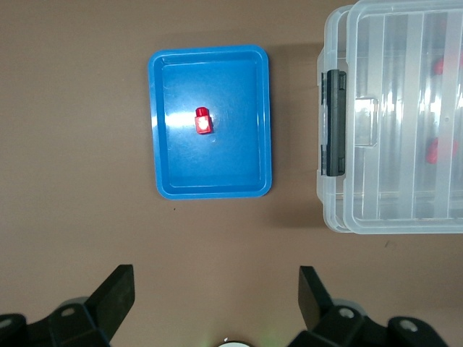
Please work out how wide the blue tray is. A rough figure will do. Just about 26cm.
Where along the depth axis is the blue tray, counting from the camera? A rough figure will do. 66cm or so.
